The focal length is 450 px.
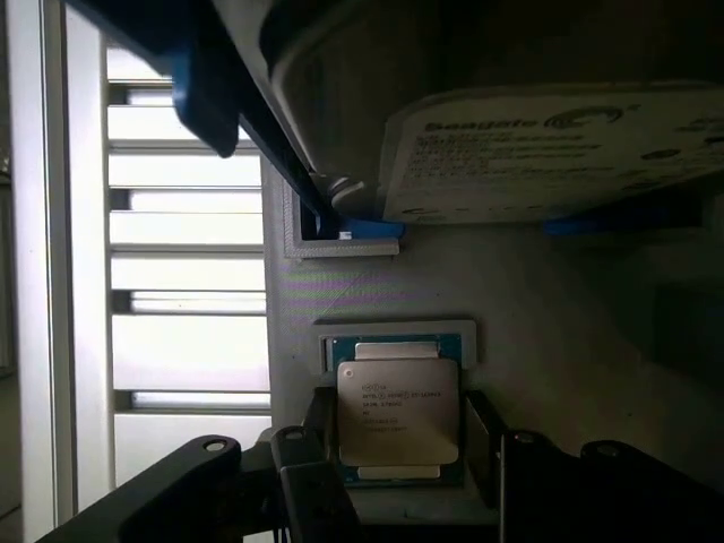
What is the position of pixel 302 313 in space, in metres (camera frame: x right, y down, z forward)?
(-0.022, 0.014, 0.165)

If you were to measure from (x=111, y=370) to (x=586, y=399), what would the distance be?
0.18 m

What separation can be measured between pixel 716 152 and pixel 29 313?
8.43 inches

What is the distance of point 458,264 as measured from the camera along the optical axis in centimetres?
16.4

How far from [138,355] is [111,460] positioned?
0.04 metres

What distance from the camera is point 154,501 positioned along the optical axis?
79mm

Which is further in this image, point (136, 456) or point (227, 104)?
point (136, 456)

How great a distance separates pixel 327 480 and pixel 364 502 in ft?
0.30

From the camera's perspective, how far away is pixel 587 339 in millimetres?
165

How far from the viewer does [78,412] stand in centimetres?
17.7

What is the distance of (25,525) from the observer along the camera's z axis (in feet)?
0.58

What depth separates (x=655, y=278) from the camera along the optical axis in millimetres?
163

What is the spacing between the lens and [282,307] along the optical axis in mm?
166

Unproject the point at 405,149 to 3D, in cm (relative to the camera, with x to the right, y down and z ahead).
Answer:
(0.6, -1.8, 6.2)

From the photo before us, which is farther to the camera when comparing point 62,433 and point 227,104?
point 62,433

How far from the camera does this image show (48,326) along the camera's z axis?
0.17 meters

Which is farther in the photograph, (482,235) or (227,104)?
(482,235)

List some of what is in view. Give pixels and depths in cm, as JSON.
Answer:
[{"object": "cpu", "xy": [398, 413], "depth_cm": 15.2}]
